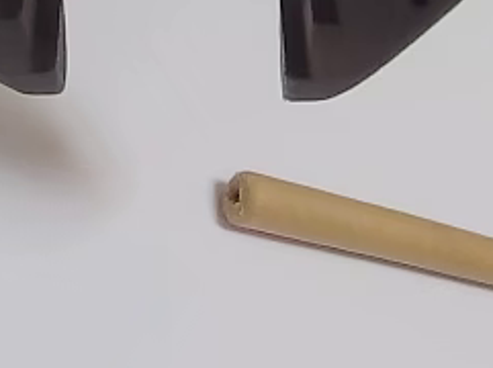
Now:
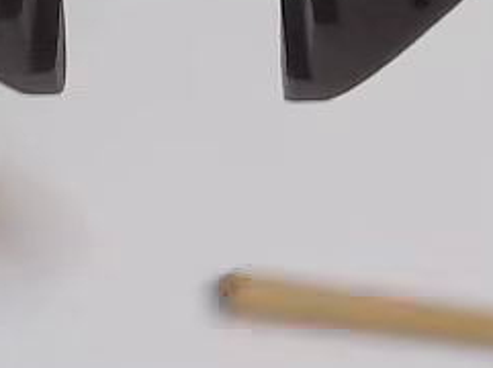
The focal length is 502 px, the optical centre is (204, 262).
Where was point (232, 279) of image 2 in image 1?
moved
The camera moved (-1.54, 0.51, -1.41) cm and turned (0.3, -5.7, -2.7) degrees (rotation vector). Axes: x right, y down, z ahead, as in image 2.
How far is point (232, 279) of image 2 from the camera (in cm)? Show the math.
Same point in image 1: it moved, so can't triangulate
Depth by eye ≈ 17.2 cm
